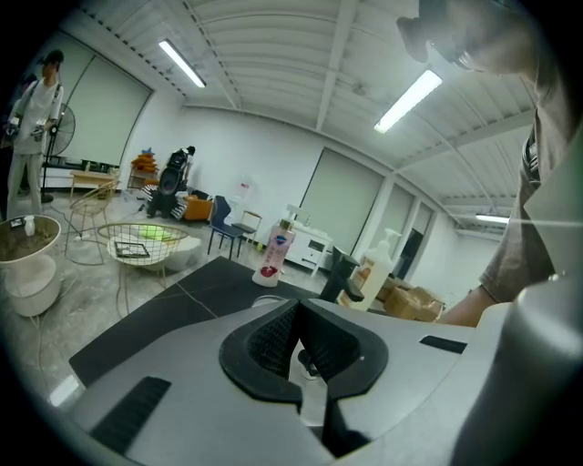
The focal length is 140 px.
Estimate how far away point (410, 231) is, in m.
2.879
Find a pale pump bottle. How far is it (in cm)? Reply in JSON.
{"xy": [375, 264], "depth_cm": 36.9}
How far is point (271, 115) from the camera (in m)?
2.420
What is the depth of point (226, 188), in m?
2.818
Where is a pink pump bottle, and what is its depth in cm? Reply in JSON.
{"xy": [273, 258], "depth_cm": 38.3}
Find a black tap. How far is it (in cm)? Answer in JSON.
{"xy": [340, 273], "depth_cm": 39.8}
